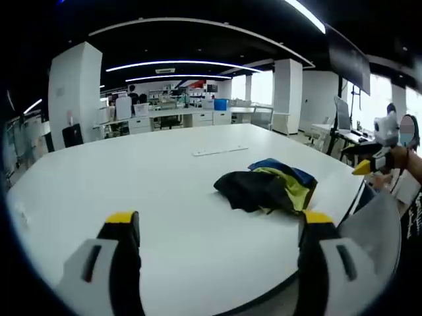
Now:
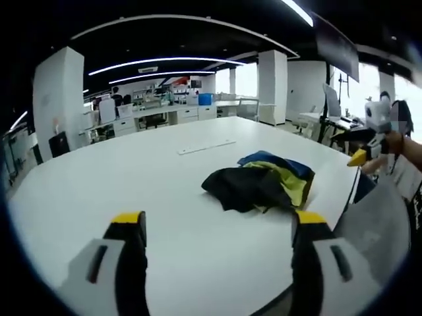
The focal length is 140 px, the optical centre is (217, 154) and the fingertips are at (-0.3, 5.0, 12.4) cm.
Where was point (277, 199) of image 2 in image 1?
[280, 203]
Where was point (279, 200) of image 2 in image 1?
[283, 203]
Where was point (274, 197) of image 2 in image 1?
[278, 200]
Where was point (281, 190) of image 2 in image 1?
[285, 195]
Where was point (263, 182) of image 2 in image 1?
[269, 186]
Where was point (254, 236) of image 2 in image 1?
[257, 234]
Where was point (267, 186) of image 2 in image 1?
[272, 190]
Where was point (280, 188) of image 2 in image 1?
[284, 193]
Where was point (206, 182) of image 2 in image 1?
[218, 182]
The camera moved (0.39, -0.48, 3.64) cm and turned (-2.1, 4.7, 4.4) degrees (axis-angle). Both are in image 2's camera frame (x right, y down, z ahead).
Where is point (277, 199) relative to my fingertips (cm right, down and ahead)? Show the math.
Same point in image 1: (280, 203)
Lens distortion: too large to triangulate
Depth by eye: about 27.9 cm
Right of the camera: about 13.4 cm
Down from the camera: about 10.0 cm
From the fingertips = (right, down, depth) - fingertips = (13.4, 10.0, 27.9) - (-0.3, 5.0, 12.4) = (13.7, 5.0, 15.5) cm
Is that point where the fingertips would close? no
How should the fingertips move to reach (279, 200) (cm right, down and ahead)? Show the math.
Same point in image 1: (283, 203)
Lens distortion: too large to triangulate
Depth by eye: about 27.8 cm
Right of the camera: about 13.9 cm
Down from the camera: about 10.1 cm
From the fingertips = (right, down, depth) - fingertips = (13.9, 10.1, 27.8) - (-0.3, 5.0, 12.4) = (14.2, 5.1, 15.4) cm
Is that point where the fingertips would close? no
